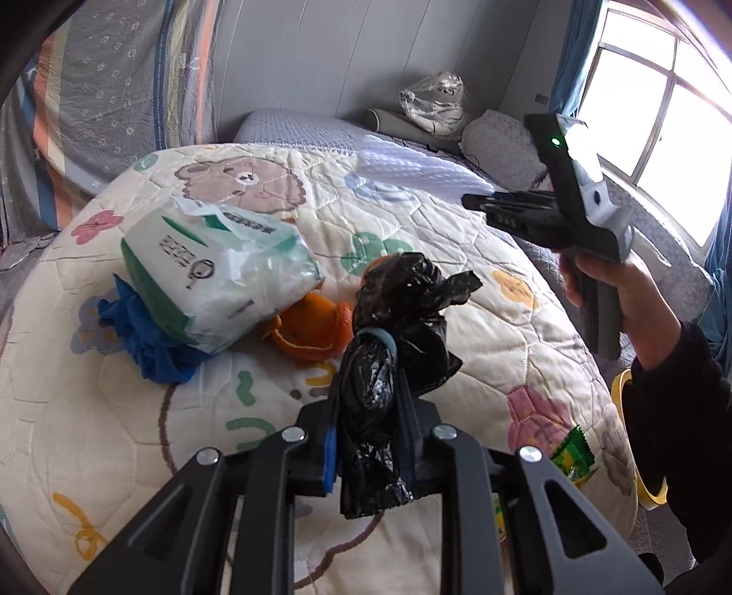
(1) please estimate depth for the knotted black bag at (389,347)
Tell me briefly.
Solution: Approximately 0.111 m.
(2) Depth to the quilt at (481,320), please. Tell me briefly.
Solution: Depth: 0.260 m.
(3) What's the camera's distance to pixel (409,505)? Answer in a sentence.
Solution: Its depth is about 0.131 m.
(4) Please compare the blue bag at (146,333) and pixel (247,84) and say which is nearer to the camera. Answer in a sentence.
Solution: Pretty sure it's the blue bag at (146,333).
(5) what is distance between the quilt at (481,320) and the knotted black bag at (389,347)
Answer in a sentence.
Solution: It's about 0.182 m.
(6) What is the true 3D distance from the green-and-white pack at (214,270) to pixel (409,505)? Answer in a sentence.
Solution: It comes to 0.160 m.
